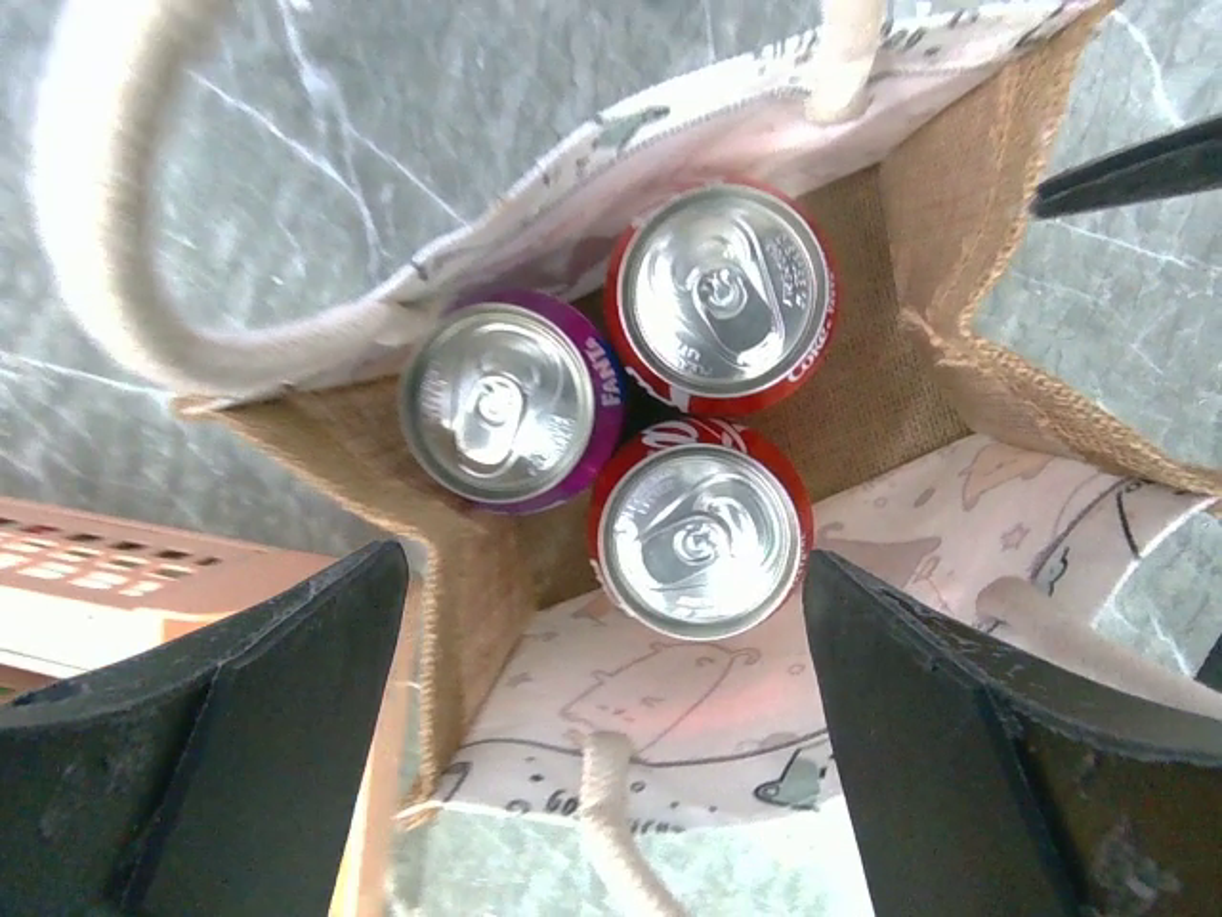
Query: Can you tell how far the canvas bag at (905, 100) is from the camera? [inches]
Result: approximately 7.2 inches
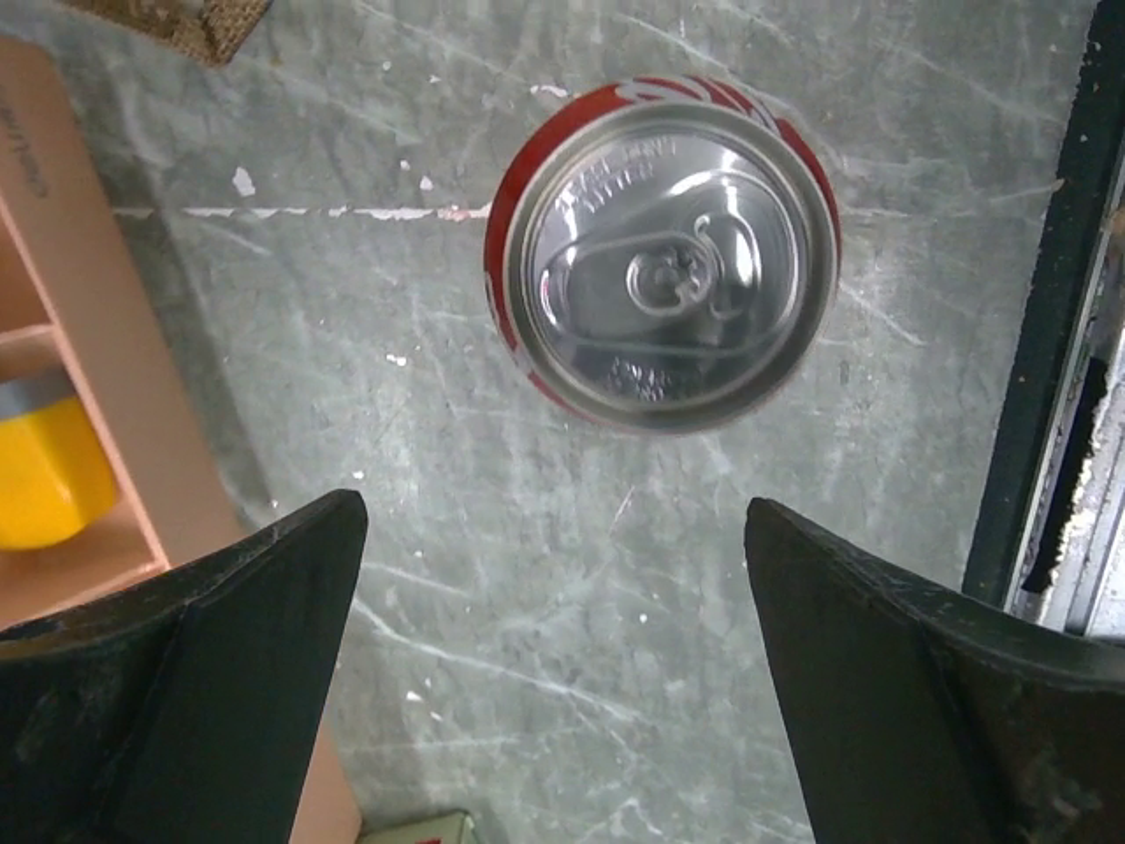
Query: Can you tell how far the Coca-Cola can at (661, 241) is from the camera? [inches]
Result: approximately 4.4 inches
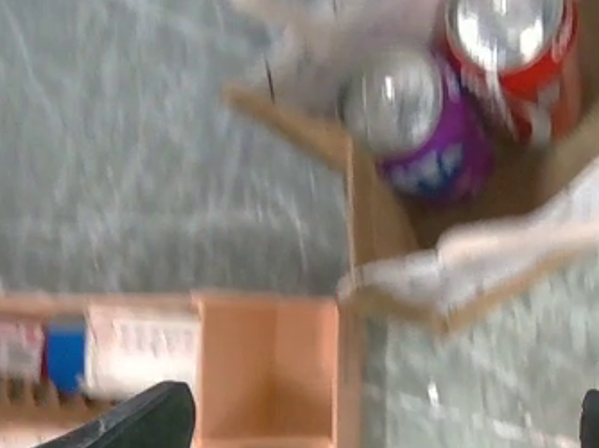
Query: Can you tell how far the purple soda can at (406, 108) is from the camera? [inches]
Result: approximately 13.0 inches
